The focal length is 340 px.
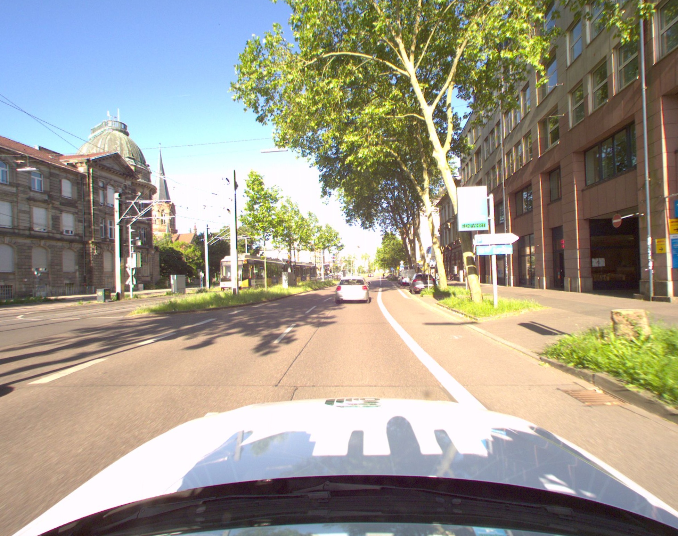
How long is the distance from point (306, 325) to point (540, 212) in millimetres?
18579

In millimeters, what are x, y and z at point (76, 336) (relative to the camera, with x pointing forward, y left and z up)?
(8772, 6670, -1735)

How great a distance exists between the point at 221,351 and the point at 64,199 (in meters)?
48.6

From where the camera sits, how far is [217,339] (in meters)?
8.00

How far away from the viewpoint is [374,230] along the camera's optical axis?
4989 centimetres

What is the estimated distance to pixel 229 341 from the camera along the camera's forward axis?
7759 mm

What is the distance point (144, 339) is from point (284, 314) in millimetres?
5507

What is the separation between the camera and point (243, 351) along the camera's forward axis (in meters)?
6.70

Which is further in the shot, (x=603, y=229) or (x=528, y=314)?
(x=603, y=229)

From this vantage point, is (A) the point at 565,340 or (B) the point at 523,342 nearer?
(A) the point at 565,340

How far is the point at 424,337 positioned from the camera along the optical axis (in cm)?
789

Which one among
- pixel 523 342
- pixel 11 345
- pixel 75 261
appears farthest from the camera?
pixel 75 261

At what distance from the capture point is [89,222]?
147ft

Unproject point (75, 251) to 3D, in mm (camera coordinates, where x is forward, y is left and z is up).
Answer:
(43497, 33147, 1989)

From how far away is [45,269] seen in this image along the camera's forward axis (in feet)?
131

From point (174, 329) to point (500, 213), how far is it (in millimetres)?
30867

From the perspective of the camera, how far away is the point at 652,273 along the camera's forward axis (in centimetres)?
1219

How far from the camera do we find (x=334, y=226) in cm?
5049

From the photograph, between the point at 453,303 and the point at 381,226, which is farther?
the point at 381,226

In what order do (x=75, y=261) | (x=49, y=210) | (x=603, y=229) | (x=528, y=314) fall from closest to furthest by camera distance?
(x=528, y=314) < (x=603, y=229) < (x=49, y=210) < (x=75, y=261)

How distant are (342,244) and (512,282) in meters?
28.0

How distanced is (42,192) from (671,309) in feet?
177

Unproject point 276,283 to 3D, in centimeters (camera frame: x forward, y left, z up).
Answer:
(3648, 667, -163)
